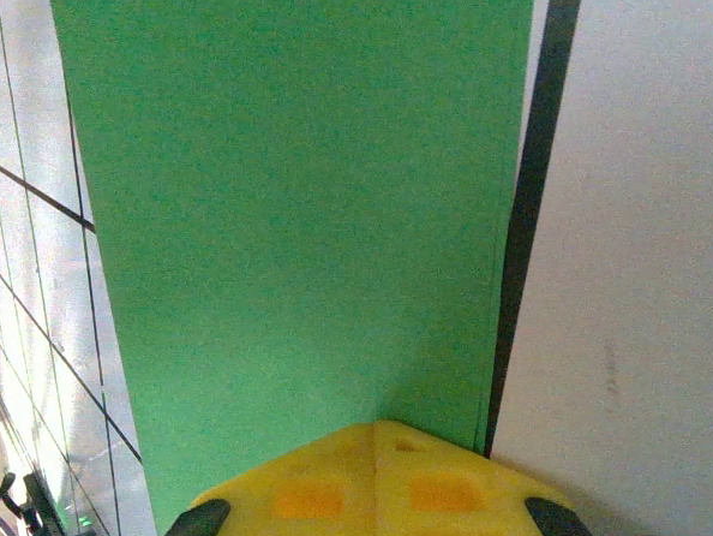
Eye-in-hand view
1. I'd like the distance from the camera to the spot at pixel (88,224).
a: 36.8 cm
b: 20.5 cm
c: 66.2 cm
d: 119.1 cm
b
2. Depth of the spot at pixel (634,88) from the viewer?
a: 2.8 cm
b: 10.0 cm
c: 1.5 cm
d: 5.3 cm
d
3. How far is the spot at pixel (43,152) from where the picture was taken?
a: 2.9 cm
b: 23.3 cm
c: 11.7 cm
d: 5.9 cm
b
4. Which is nearer to us in this shot, the spot at pixel (319,207) or the spot at pixel (510,33)?
a: the spot at pixel (510,33)
b: the spot at pixel (319,207)
a
5. Please tell me the depth of the spot at pixel (484,383) as seen from the camera.
a: 5.0 cm
b: 7.4 cm
b
